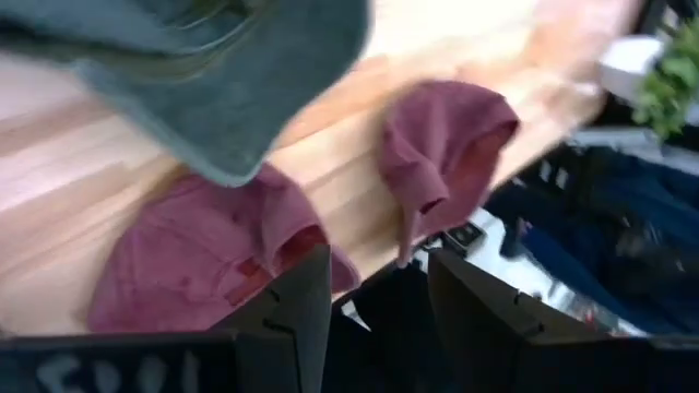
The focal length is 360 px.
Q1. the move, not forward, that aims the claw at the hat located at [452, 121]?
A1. right by 0.092 meters and up by 0.007 meters

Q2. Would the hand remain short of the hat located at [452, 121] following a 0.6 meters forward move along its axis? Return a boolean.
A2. false

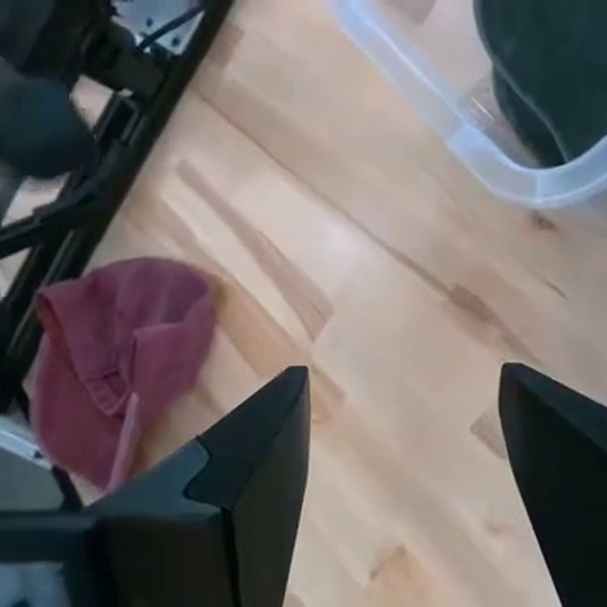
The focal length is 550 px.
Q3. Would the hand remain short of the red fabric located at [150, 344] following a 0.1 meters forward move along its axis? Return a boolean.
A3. true

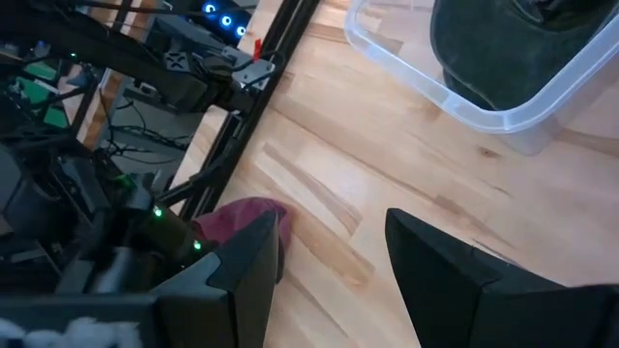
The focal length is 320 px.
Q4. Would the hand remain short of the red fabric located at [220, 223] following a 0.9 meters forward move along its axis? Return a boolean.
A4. false

